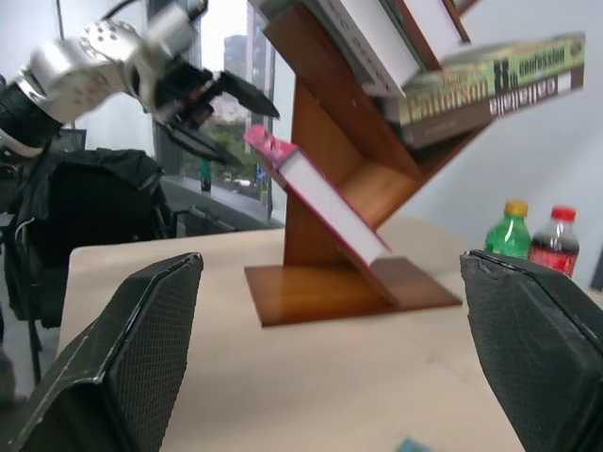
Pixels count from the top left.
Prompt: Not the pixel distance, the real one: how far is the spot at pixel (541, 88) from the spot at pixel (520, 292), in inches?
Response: 19.0 inches

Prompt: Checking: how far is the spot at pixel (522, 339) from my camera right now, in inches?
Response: 2.9 inches

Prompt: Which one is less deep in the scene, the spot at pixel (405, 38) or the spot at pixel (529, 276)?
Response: the spot at pixel (529, 276)

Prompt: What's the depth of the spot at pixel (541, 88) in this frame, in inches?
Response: 17.5 inches

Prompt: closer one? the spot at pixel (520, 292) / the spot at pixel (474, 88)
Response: the spot at pixel (520, 292)

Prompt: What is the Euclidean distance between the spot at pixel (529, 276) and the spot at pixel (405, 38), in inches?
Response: 12.8 inches

